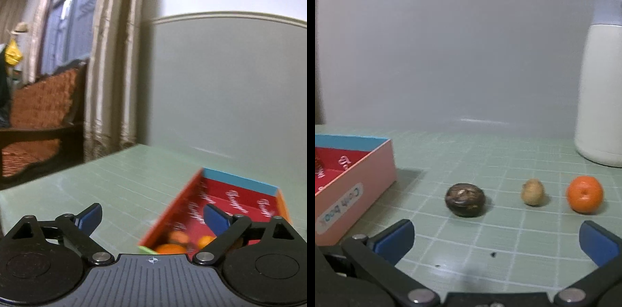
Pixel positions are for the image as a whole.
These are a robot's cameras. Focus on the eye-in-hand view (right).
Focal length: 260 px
Q: Please check if the small tan fruit at (532, 192)'s width goes beyond 0.45 inches.
A: yes
Q: How wide does the hand have to open to take the dark brown round fruit at (466, 199)?
A: around 1.6 inches
Q: how far the dark brown round fruit at (466, 199) from the small tan fruit at (532, 192)
A: around 2.6 inches
Q: Say which is nearer to the lens: the loose orange at (584, 194) or the white jug at (615, 99).
A: the loose orange
Q: What is the distance between the camera and the small tan fruit at (532, 192)?
A: around 10.0 inches
